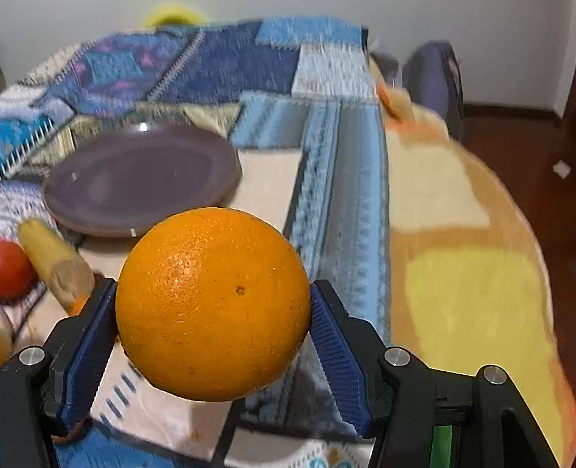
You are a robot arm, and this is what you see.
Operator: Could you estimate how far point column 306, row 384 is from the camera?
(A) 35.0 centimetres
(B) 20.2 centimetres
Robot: (B)
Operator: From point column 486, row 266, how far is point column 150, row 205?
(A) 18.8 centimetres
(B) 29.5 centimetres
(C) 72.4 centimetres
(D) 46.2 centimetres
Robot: (B)
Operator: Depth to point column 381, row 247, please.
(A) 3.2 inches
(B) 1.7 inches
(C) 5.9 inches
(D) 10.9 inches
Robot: (D)
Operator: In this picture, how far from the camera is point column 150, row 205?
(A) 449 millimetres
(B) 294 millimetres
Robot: (B)
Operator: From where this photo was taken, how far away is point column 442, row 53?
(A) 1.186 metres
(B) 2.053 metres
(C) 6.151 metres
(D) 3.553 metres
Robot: (A)
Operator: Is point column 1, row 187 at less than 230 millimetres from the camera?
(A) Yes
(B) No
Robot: (B)
